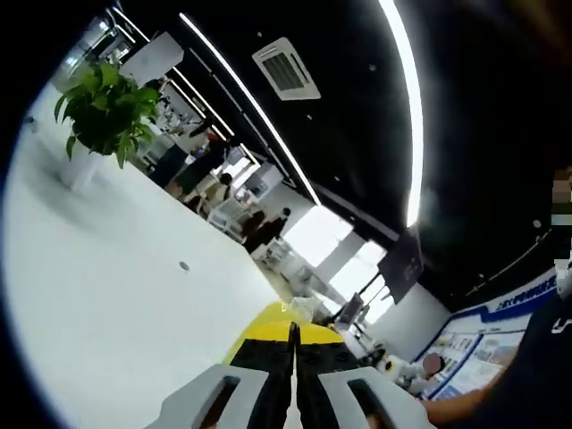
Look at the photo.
[INFO] depth of pixel [390, 197] (m): 3.0
[INFO] pixel [216, 190] z distance from camera (m): 2.6
[INFO] distance pixel [216, 190] to pixel [180, 159] (m): 0.8
[INFO] closer to camera (pixel [328, 323] vs pixel [365, 242]): pixel [328, 323]
[INFO] pixel [321, 231] observed depth (m): 5.9
[INFO] pixel [180, 159] vs pixel [338, 276] nearer: pixel [180, 159]
[INFO] line length pixel [338, 276] to pixel [390, 197] (m): 2.8
